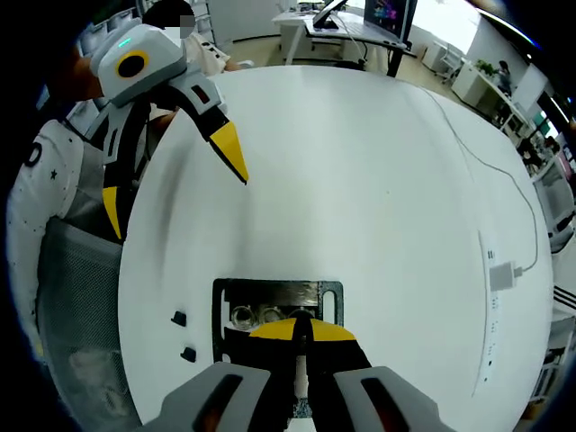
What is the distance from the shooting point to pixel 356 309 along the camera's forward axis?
0.601ft

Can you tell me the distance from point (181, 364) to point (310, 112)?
1.354 feet

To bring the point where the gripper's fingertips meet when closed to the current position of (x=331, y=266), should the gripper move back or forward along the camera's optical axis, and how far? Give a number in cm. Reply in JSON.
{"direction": "forward", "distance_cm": 7.3}

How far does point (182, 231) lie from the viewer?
212 mm

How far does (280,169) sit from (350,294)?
174 millimetres

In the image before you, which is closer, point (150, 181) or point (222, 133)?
point (222, 133)

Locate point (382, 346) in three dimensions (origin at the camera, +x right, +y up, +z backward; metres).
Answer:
(0.094, -0.130, -0.168)

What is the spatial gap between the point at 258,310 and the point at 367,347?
12.7 centimetres

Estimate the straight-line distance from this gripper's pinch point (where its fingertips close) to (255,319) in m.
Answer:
0.040

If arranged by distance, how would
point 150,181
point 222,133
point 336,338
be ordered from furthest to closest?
1. point 150,181
2. point 222,133
3. point 336,338

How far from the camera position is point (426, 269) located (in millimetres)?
194

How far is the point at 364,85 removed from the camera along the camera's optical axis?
0.322 m

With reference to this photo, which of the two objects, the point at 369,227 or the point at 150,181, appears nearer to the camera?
the point at 369,227

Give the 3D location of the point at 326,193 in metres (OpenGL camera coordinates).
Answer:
(0.036, 0.042, -0.227)

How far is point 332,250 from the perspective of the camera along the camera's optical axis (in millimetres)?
204

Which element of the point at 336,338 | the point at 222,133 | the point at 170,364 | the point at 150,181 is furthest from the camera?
the point at 150,181

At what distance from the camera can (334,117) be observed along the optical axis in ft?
0.904

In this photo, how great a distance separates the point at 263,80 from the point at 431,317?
1.714 feet

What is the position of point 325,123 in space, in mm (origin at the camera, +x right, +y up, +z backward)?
(46, 167, -270)

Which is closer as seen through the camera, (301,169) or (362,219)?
(362,219)

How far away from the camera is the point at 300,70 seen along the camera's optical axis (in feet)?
1.121

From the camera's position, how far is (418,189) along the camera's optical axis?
0.231 m

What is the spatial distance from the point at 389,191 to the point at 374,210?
0.127 ft

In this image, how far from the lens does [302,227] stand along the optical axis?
0.700 feet

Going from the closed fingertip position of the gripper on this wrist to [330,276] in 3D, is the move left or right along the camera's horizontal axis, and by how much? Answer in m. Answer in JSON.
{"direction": "right", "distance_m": 0.032}

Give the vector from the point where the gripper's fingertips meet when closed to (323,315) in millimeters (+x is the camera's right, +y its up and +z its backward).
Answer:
(23, -26, -53)

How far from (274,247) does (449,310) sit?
24.4cm
